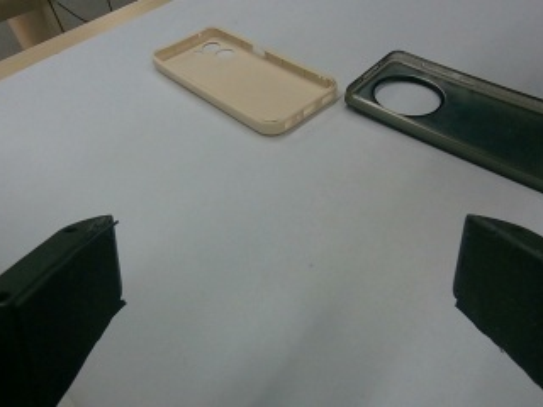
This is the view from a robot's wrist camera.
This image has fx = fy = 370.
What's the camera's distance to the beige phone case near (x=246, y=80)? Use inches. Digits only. 12.7
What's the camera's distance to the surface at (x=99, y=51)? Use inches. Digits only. 14.8
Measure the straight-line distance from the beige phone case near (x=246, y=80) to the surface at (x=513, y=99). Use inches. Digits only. 8.2
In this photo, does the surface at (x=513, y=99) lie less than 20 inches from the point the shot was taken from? Yes
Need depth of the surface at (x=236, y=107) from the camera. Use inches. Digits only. 11.1
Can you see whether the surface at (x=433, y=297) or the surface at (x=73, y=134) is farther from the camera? surface at (x=73, y=134)
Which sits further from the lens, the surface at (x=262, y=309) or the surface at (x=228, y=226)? surface at (x=228, y=226)
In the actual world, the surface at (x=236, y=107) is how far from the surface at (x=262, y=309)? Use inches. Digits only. 6.4
